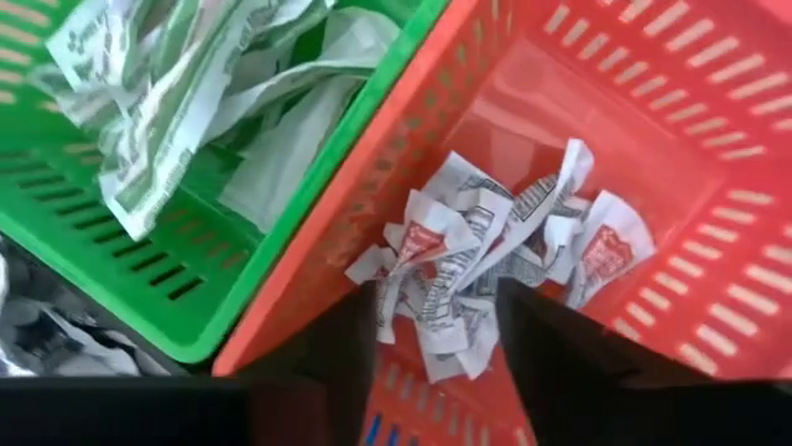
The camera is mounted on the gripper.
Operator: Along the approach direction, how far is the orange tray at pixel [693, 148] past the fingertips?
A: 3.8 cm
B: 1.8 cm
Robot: A
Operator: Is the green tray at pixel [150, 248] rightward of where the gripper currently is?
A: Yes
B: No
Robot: B
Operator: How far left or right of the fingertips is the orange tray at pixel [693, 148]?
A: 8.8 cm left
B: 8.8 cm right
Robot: B
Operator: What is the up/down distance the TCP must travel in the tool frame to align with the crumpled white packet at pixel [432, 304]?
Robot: 1.5 cm down
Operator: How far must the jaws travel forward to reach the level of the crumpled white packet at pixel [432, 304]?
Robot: 1.9 cm
